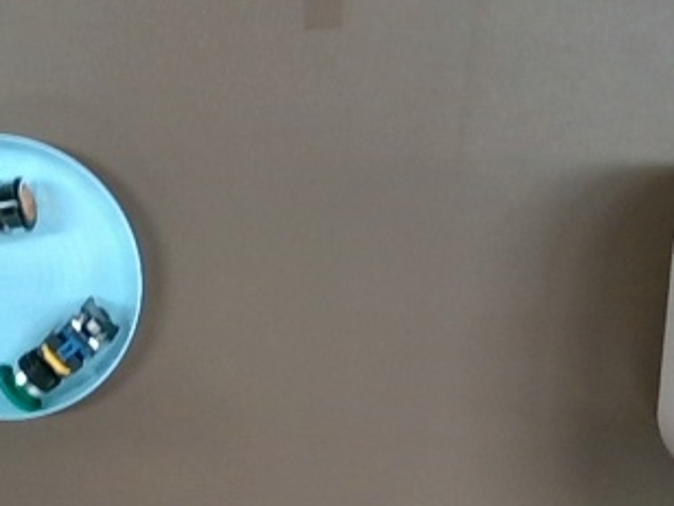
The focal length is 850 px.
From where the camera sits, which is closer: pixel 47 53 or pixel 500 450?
pixel 47 53

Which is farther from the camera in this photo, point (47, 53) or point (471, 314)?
point (471, 314)

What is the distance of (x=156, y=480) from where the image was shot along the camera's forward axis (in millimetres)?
564

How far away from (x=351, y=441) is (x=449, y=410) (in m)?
0.069

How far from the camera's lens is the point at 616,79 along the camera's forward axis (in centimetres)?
54.9

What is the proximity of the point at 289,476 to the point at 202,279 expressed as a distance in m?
0.147

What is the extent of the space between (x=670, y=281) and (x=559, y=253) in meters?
0.069

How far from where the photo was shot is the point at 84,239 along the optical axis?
538 millimetres

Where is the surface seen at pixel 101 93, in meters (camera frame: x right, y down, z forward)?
(-0.149, -0.101, 0.530)

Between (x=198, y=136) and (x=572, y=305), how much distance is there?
0.264 m

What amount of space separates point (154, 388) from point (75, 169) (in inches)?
6.02

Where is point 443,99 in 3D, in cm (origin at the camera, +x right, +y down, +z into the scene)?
(6.5, -9.5, 54.4)

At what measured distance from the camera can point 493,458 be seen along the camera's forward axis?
577mm

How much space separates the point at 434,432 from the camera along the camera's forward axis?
57.2 cm

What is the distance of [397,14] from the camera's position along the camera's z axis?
535 mm

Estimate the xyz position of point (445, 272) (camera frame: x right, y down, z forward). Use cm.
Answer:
(6.8, 1.3, 55.8)

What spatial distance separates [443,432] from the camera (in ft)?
1.877

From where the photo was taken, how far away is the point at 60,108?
52.9 centimetres

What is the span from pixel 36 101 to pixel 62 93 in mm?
18

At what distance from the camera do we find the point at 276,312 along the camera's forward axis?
0.555 metres
